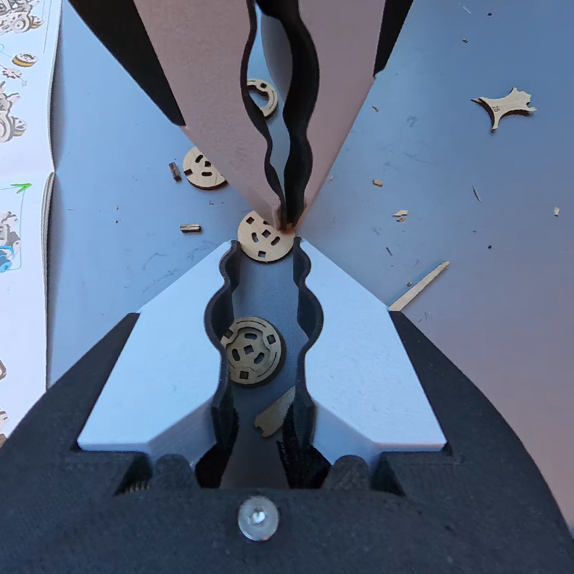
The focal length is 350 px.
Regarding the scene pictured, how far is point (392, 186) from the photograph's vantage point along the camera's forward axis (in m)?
0.163

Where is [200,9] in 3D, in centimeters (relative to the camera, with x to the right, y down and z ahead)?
(-2.0, -6.5, 7.8)

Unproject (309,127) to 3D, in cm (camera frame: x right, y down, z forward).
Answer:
(0.7, -5.1, 10.9)

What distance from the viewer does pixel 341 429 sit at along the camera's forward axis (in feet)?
0.223

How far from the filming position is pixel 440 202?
0.530 ft

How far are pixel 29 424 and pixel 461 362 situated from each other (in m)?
0.143

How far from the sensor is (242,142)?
10.7 centimetres

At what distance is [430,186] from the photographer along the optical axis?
163mm

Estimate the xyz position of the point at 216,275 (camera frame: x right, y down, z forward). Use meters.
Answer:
(-0.022, -0.004, 0.108)

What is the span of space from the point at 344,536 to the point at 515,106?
0.660 ft

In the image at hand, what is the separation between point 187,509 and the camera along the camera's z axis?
0.051 metres

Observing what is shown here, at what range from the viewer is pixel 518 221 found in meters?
0.160

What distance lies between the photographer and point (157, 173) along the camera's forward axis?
0.163 metres

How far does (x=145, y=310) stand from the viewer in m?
0.094
